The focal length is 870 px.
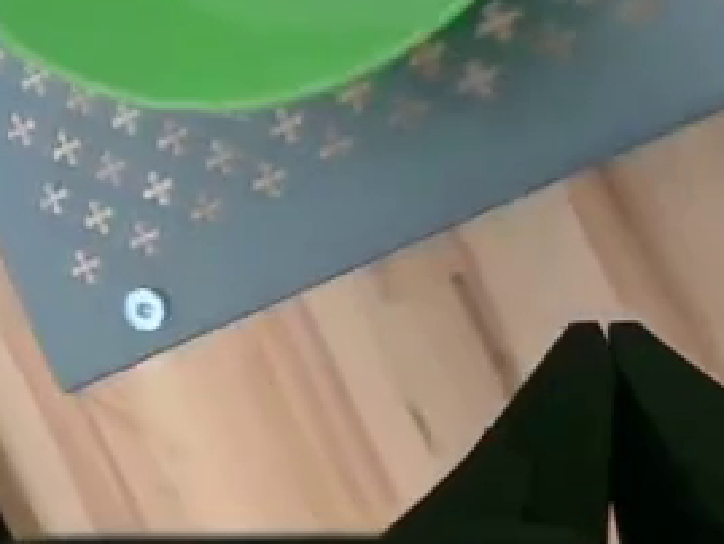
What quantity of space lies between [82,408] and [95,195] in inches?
8.87

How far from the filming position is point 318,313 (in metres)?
0.357

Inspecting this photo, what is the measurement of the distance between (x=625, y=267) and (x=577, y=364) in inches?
9.11

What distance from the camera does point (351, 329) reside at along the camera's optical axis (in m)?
0.353

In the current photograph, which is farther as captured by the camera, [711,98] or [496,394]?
[496,394]

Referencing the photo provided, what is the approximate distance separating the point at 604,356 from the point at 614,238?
0.227 metres

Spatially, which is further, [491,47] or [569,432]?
[491,47]

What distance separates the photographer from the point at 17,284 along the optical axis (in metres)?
0.208

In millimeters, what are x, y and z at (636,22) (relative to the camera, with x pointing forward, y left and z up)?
(149, -49, 45)

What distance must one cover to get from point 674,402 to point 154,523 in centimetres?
35.2

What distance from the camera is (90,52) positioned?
13.5cm

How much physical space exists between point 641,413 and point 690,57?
90mm

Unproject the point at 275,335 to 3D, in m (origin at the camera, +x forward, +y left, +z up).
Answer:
(0.365, 0.033, -0.025)

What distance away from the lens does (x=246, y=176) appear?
0.601ft

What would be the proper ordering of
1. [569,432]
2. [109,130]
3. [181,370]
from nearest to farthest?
[569,432], [109,130], [181,370]

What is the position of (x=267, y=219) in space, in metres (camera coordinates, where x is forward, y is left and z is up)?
(0.183, 0.018, 0.011)

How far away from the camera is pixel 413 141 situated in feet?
0.555

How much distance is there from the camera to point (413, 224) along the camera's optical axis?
17.2 centimetres

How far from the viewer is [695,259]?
0.298m

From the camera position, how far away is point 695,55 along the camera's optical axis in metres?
0.146

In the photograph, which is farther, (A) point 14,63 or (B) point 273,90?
(A) point 14,63

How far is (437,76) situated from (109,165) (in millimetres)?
74

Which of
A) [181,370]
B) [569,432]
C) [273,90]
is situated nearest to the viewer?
[569,432]
